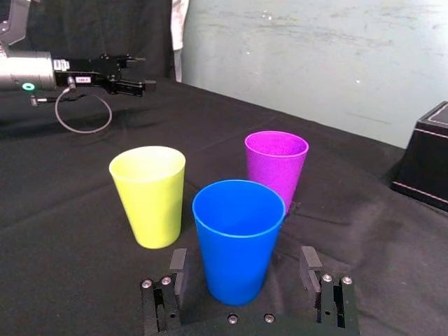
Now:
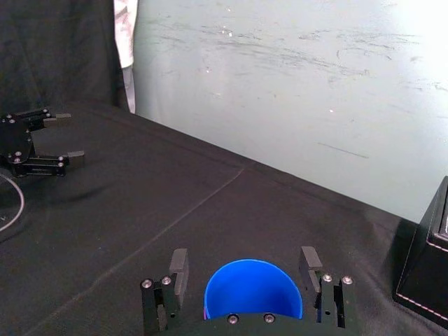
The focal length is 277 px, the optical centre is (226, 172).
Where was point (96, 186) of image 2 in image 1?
[157, 120]
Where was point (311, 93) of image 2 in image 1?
[340, 66]
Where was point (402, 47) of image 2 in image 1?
[424, 17]
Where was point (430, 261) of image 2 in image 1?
[414, 145]
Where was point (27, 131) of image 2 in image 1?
[117, 64]
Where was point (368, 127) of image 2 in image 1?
[391, 94]
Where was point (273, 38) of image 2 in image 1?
[307, 18]
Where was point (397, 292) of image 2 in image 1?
[393, 181]
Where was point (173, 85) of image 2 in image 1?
[216, 67]
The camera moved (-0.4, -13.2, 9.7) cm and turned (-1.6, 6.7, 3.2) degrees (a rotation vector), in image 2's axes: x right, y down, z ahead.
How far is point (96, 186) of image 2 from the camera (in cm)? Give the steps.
Same point in image 1: (157, 120)
Lens distortion: small
Corrected for the turn = (157, 120) rotated by (1.6, -6.7, -3.2) degrees = (118, 115)
Parallax in y = 115 - 186 = -71 px
Pixels from centre = 115 - 172 = -57 px
Depth = (focal length · move down - pixels from centre · move ahead) / parallax = (277 · (-13.2) - (-57) · 9.7) / (-71) = (-3656.4 - (-552.9)) / (-71) = -3103.5 / (-71) = 43.7 cm
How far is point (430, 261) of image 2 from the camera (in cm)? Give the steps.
Same point in image 1: (414, 145)
Lens distortion: small
Corrected for the turn = (414, 145) rotated by (1.6, -6.7, -3.2) degrees = (369, 130)
Parallax in y = 130 - 261 = -131 px
Pixels from centre = 130 - 172 = -42 px
Depth = (focal length · move down - pixels from centre · move ahead) / parallax = (277 · (-13.2) - (-42) · 9.7) / (-131) = (-3656.4 - (-407.4)) / (-131) = -3249 / (-131) = 24.8 cm
